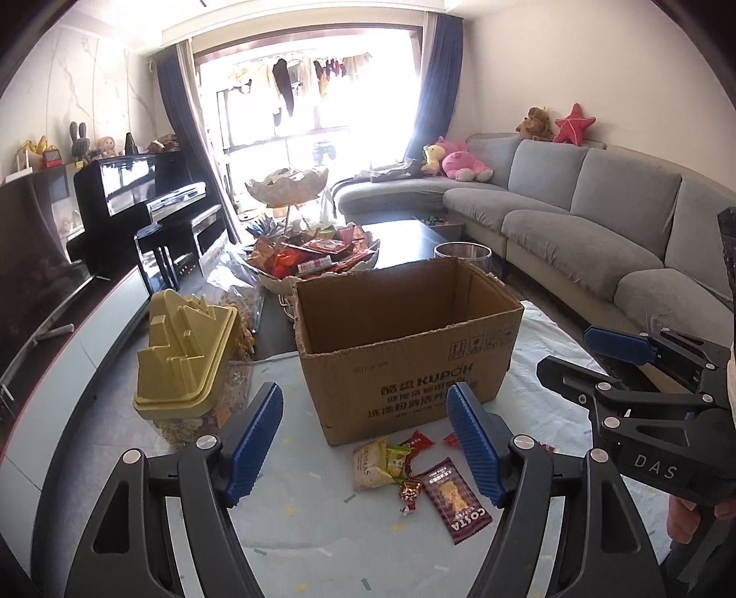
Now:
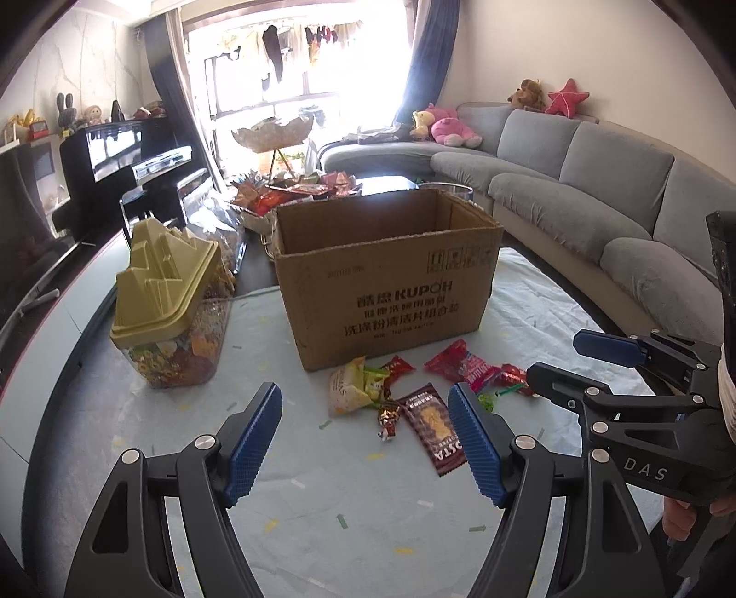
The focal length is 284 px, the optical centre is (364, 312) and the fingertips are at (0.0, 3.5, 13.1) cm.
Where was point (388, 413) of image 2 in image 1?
[409, 490]
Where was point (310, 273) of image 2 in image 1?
[336, 371]
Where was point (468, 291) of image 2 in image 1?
[488, 369]
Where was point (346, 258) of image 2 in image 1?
[370, 356]
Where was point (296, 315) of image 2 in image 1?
[321, 403]
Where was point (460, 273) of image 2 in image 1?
[481, 356]
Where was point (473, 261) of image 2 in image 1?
[493, 344]
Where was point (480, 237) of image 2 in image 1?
[501, 322]
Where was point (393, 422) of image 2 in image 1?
[413, 498]
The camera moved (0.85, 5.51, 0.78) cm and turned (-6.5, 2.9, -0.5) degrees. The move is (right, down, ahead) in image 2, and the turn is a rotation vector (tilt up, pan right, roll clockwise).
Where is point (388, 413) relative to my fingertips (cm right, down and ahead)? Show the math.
Match in image 1: (409, 490)
Lens distortion: too large to triangulate
Depth by eye ≈ 24.8 cm
Right of the camera ≈ 2.2 cm
Down from the camera ≈ 9.2 cm
From the fingertips = (right, down, depth) - fingertips = (2.2, 9.2, 24.8) - (0.0, 3.5, 13.1) = (2.2, 5.7, 11.7) cm
Between the fingers? no
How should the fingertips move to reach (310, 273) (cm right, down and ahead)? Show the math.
Match in image 1: (336, 371)
Lens distortion: small
With the camera's turn undone = (336, 371) rotated by (6.5, -2.9, 0.5) degrees = (322, 338)
Shift in y = 338 - 273 = 65 px
Pixels from centre = 338 - 312 = 26 px
Depth = (focal length · move down - pixels from centre · move ahead) / shift = (284 · 5.51 - 26 · 0.78) / 65 = (1564.84 - 20.28) / 65 = 1544.56 / 65 = 23.8 cm
Right of the camera = (x - centre x) · depth / focal length = (310 - 364) · 23.8 / 284 = -4.5 cm
Down from the camera = (y - centre y) · depth / focal length = (273 - 312) · 23.8 / 284 = -3.3 cm
From the fingertips = (right, down, depth) - fingertips = (-4.5, -3.3, 23.8) - (0.0, 3.5, 13.1) = (-4.5, -6.8, 10.7) cm
Between the fingers? no
